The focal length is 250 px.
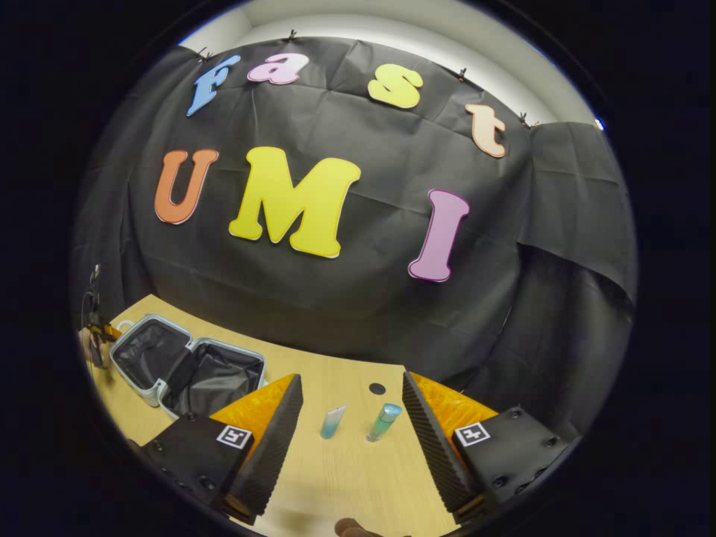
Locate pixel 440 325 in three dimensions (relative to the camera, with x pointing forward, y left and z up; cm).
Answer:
(86.5, -31.4, -23.7)

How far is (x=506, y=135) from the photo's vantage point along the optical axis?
0.703 metres

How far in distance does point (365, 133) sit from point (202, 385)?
0.947 m

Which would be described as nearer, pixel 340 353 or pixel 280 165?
pixel 280 165

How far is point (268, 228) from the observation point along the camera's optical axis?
0.719 metres

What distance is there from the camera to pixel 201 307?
0.776 meters

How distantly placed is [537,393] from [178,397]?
1.184 metres

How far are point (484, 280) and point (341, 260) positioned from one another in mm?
538

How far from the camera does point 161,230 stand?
67.8 cm

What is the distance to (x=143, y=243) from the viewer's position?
675 millimetres

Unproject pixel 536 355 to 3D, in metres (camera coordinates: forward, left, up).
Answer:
(0.709, -0.705, -0.359)

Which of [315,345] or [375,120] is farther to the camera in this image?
[315,345]

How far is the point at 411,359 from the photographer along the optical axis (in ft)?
2.934

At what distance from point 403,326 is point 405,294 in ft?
0.451

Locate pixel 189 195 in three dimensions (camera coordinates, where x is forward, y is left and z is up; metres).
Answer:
(0.665, 0.570, 0.302)

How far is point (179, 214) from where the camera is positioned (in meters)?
0.676

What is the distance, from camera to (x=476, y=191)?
28.96 inches

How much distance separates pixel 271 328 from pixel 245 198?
51.0cm

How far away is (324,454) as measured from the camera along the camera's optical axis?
0.389 metres

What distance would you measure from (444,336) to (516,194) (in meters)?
0.706

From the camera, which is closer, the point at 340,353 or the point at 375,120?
the point at 375,120
